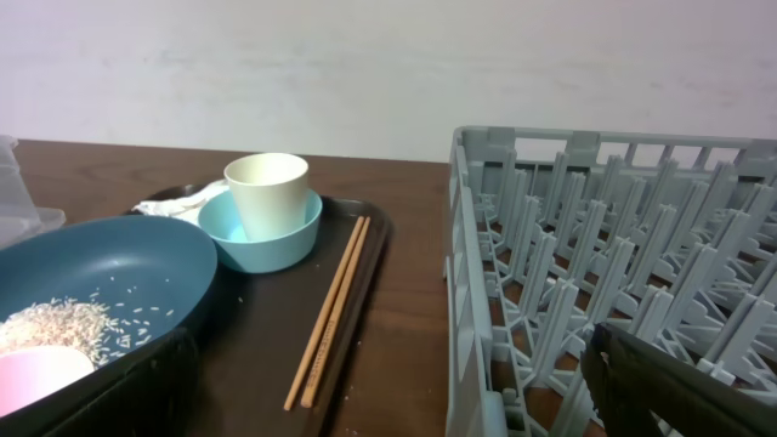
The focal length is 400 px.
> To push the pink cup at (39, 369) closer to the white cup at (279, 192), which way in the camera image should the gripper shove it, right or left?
Right.
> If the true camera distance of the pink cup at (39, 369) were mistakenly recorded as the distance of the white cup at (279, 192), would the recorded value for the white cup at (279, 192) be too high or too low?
Too low.
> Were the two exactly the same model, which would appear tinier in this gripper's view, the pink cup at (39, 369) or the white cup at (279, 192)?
The white cup.
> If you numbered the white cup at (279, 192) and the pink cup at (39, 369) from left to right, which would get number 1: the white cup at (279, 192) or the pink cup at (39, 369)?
The pink cup.
